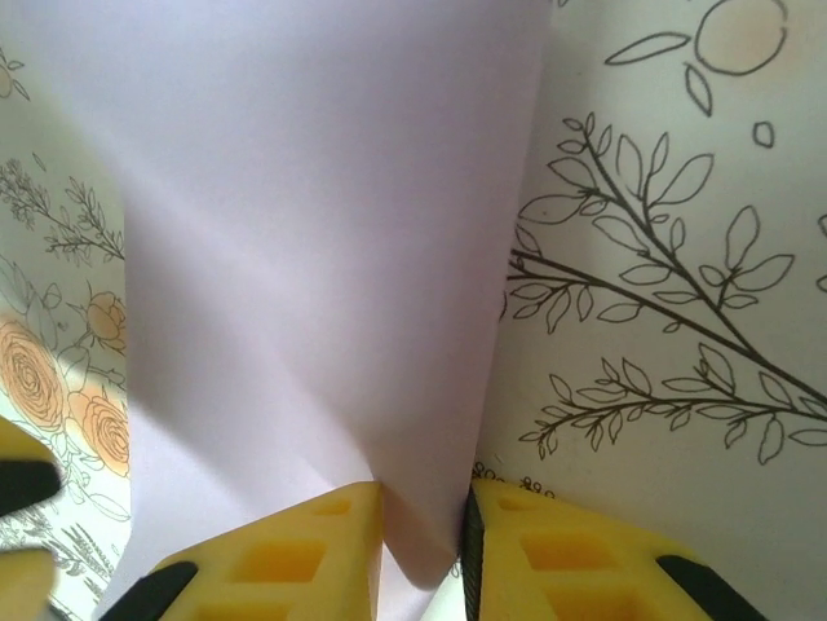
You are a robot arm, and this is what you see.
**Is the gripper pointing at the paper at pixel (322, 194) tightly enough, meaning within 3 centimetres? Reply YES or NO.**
NO

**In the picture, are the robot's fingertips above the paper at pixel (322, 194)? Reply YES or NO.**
NO

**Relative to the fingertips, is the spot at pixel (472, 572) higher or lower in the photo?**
lower

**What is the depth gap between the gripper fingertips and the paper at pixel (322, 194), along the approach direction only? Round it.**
approx. 2 centimetres

